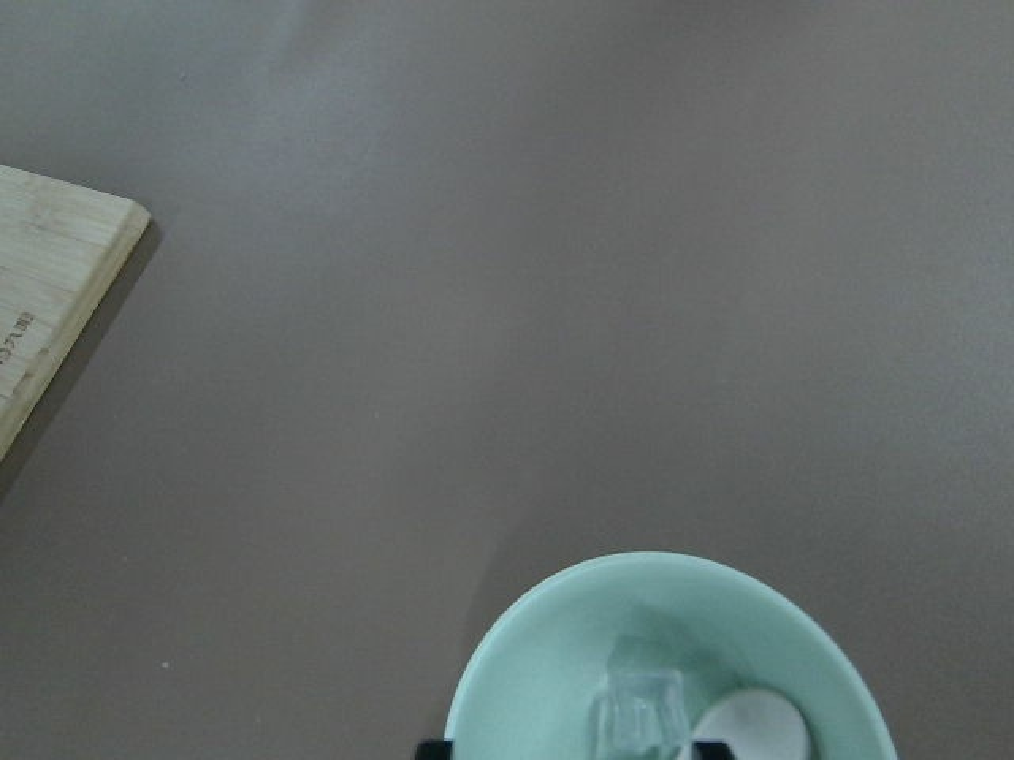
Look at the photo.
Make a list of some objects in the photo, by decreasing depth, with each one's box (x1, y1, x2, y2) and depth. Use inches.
wooden cutting board: [0, 165, 149, 458]; 16.9 in
clear plastic object: [593, 670, 691, 760]; 10.5 in
light green bowl: [445, 553, 897, 760]; 10.2 in
white round object: [692, 689, 810, 760]; 9.8 in

